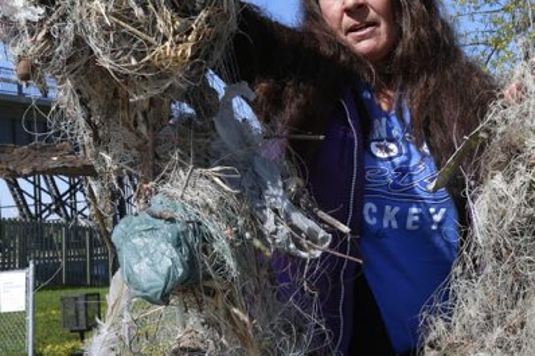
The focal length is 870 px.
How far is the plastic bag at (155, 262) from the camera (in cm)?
126.7
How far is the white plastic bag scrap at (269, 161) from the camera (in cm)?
141.9
